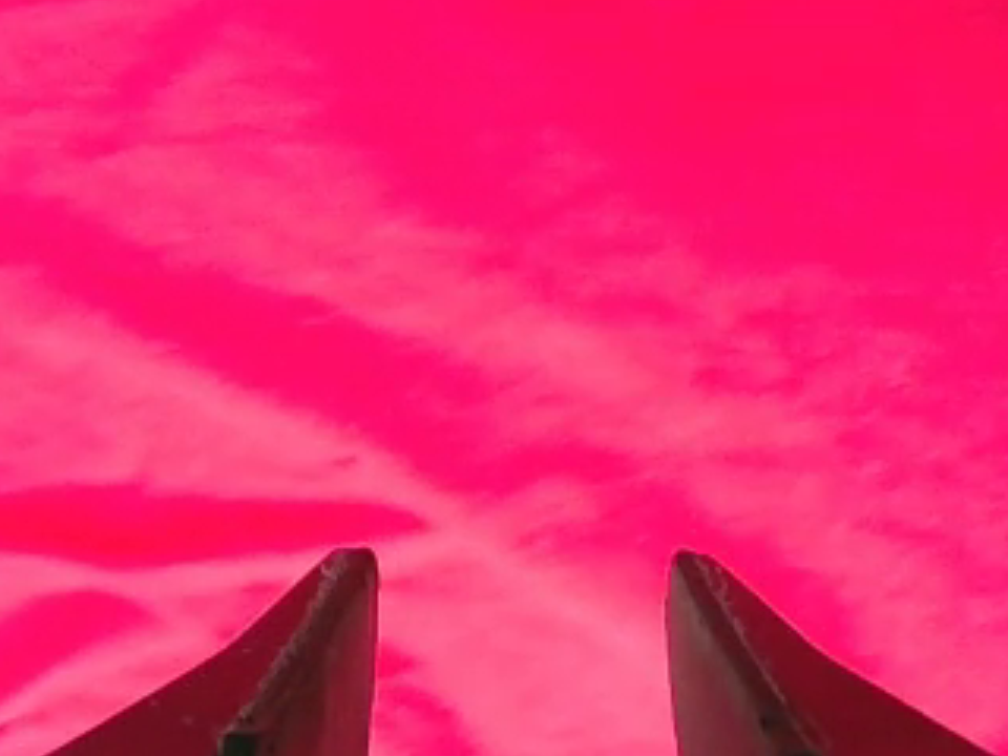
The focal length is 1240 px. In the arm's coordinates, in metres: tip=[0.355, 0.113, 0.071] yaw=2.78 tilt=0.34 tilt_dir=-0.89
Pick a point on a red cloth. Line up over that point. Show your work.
Red cloth: pixel (726, 174)
Spot straight below the gripper: (636, 292)
Offset right in the picture ≈ 0.013 m
Offset up in the picture ≈ 0.023 m
Picture right, in the arm's axes = (cos(yaw), sin(yaw)) = (cos(2.78), sin(2.78)) = (-0.935, 0.354)
Picture up, in the arm's axes = (-sin(yaw), cos(yaw)) = (-0.354, -0.935)
Move = offset right × picture right + offset up × picture up = 0.013 × (-0.935, 0.354) + 0.023 × (-0.354, -0.935) = (-0.020, -0.017) m
Target = tip + move = (0.355, 0.113) + (-0.020, -0.017) = (0.335, 0.096) m
Length of the move = √((-0.020)² + (-0.017)²) = 0.026 m
Lined up already (within 0.02 m)? 0.026 ≥ 0.02, so no
